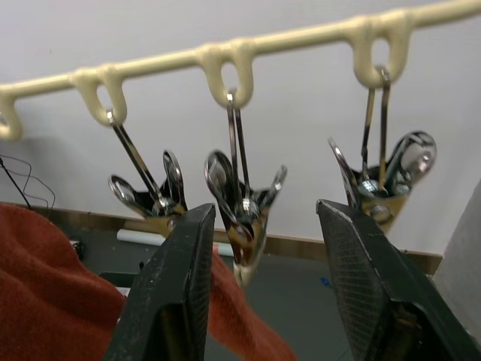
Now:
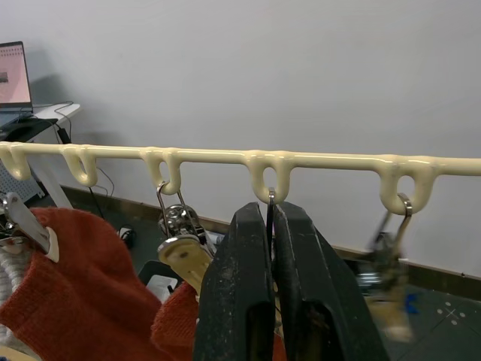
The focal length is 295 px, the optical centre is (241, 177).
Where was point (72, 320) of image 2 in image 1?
on the gripper
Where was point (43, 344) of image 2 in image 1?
moved
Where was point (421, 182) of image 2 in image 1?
moved
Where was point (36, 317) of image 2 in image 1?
moved
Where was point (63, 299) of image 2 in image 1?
on the gripper
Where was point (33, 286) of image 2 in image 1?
moved
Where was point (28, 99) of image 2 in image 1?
out of view
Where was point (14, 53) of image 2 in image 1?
out of view
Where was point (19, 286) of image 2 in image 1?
out of view
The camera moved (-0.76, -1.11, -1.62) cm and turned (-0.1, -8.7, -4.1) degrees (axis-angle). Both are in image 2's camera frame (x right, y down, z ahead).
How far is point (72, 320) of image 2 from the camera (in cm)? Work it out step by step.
Match in image 1: it moves with the camera, so can't triangulate
Depth: about 15.2 cm
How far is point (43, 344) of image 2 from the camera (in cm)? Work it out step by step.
Match in image 1: it moved, so can't triangulate
Depth: about 13.8 cm
